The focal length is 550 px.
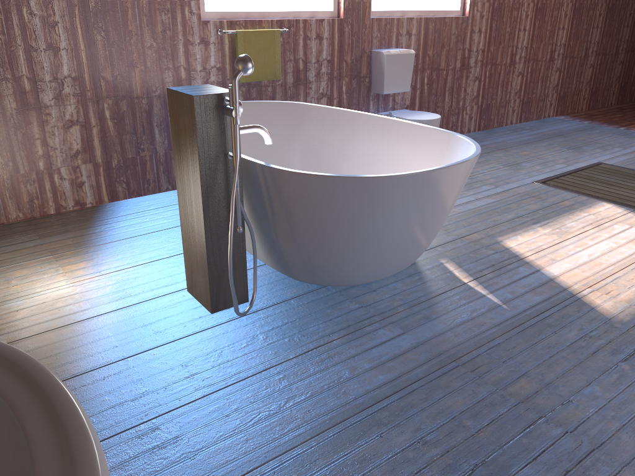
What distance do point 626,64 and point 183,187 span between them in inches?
285

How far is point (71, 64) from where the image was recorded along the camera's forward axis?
341 centimetres

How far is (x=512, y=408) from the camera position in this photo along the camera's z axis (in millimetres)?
1883

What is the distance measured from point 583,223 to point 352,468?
2543 millimetres

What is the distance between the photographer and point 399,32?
4.88 meters

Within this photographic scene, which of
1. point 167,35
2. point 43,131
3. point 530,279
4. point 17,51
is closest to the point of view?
point 530,279

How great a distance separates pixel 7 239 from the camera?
321 cm

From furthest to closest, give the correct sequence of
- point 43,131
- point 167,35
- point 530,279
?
point 167,35, point 43,131, point 530,279

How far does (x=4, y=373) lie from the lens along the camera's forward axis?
1.77 ft

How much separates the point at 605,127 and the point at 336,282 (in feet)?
16.4

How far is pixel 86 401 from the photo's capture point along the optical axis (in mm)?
1910

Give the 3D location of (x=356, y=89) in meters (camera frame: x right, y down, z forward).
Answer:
(0.34, -1.30, 4.80)

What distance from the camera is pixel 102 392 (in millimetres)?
1959

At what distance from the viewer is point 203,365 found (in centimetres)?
210

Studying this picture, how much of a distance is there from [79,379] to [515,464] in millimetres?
1524

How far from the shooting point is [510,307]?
251 cm

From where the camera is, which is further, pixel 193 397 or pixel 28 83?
pixel 28 83

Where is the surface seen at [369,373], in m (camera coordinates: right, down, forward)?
(0.19, 0.51, 2.06)

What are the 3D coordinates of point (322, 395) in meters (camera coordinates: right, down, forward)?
(0.02, 0.56, 1.94)

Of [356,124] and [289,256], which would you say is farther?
[356,124]

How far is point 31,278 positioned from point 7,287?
12 cm

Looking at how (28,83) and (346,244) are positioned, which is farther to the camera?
(28,83)

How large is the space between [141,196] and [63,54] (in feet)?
3.45
